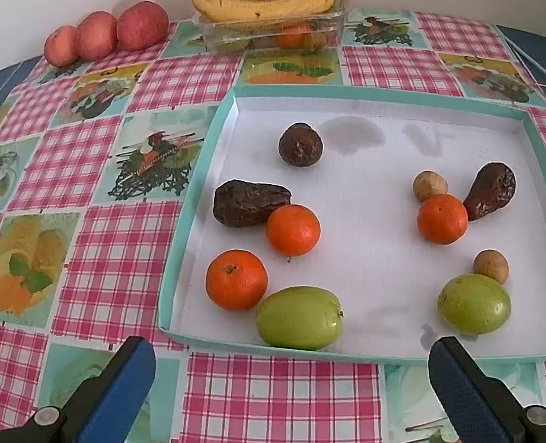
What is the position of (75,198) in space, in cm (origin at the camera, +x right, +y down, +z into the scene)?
(-19.2, -2.4, 31.7)

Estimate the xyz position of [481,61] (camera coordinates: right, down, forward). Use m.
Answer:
(0.267, -0.214, 0.385)

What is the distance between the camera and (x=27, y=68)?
20.99 inches

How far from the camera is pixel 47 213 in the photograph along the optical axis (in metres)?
0.31

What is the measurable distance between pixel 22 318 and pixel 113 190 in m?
0.14

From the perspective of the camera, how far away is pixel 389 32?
1.423 feet

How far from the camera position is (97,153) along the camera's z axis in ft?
1.15

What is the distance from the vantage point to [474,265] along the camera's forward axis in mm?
221

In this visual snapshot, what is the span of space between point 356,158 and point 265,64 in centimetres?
18.0

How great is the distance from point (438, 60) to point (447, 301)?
32.9 centimetres

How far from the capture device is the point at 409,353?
20.6 cm

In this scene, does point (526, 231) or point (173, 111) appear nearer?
point (526, 231)

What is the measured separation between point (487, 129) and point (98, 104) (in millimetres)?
434

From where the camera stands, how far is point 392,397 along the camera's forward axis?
0.19 m

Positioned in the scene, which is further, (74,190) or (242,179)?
(74,190)

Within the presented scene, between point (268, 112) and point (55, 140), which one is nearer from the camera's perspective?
point (268, 112)

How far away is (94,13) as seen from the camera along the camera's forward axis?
44.5cm
